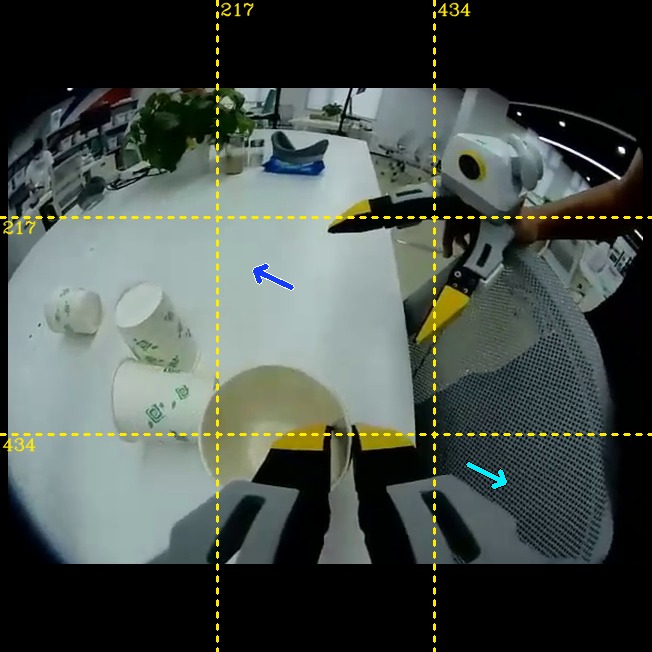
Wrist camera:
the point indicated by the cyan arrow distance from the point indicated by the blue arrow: 38 cm
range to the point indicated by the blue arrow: 30 cm
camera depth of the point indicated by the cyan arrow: 13 cm
